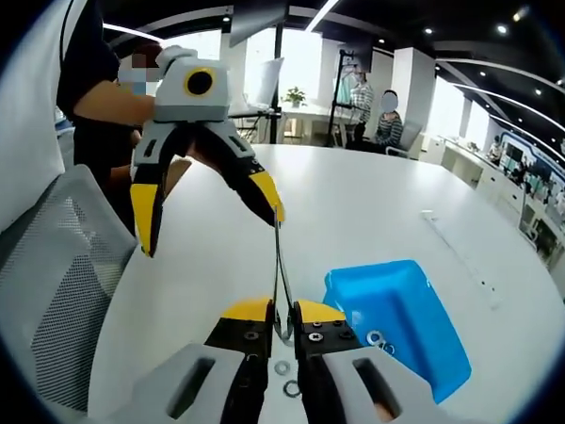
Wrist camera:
What's the depth to the spot at <421, 244> (inches)?
12 in or so.
Am I right that the spot at <440, 266> is closer to the camera than the spot at <411, 236>, or not? (Y/N)
Y.
What distance separates the spot at <297, 322> from the camera (inches)?
That's 3 in.
Say which is nearer to the lens: the spot at <292, 66> or the spot at <327, 222>.
It's the spot at <327, 222>.
Estimate depth: the spot at <204, 221>. (in inches)
12 in, roughly.
how far the spot at <327, 222> from the spot at <421, 244>
(in inches)
Looks like 7 in.
